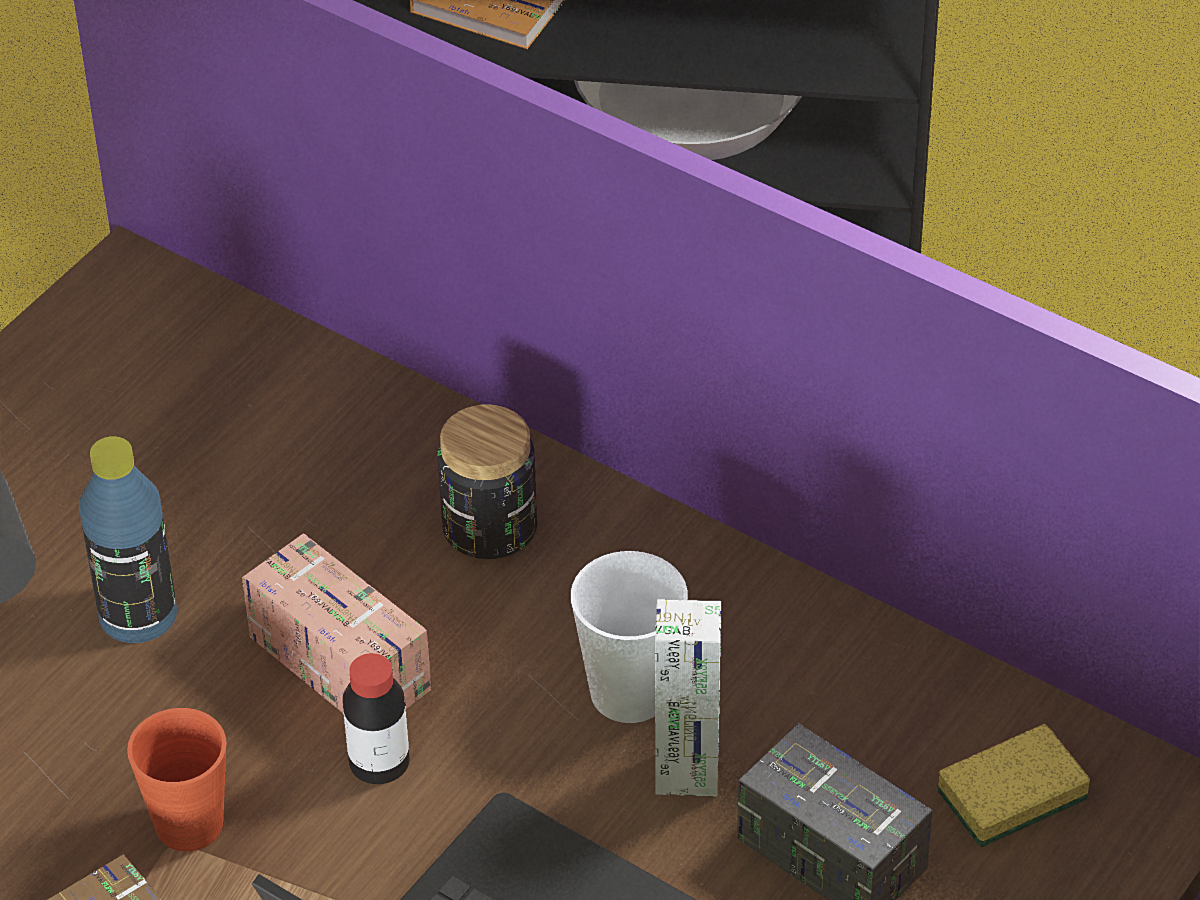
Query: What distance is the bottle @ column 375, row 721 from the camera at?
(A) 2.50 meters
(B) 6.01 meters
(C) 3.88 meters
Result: A
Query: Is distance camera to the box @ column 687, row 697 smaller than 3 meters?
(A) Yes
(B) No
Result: A
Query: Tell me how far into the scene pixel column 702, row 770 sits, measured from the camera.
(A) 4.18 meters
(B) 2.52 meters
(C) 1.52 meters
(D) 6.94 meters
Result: B
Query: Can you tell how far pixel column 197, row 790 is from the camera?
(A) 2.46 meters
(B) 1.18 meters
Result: A
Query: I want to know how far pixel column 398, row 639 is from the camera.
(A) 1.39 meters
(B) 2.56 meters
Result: B
